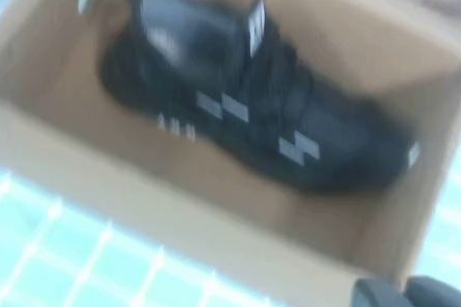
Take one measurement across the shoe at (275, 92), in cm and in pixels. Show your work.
Physical span ≈ 24.9 cm
Edges: (128, 24), (415, 157)
Span in pixels = √((415 - 128)² + (157 - 24)²) = 316 px
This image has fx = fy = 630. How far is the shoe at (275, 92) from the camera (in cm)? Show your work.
Depth = focal length × physical span / span in pixels = 630 × 24.9 / 316 = 49.6 cm
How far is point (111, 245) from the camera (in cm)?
51.8
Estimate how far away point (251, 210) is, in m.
0.531
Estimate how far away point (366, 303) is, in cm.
11.0
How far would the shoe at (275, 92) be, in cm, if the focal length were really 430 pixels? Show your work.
Depth = focal length × physical span / span in pixels = 430 × 24.9 / 316 = 33.9 cm
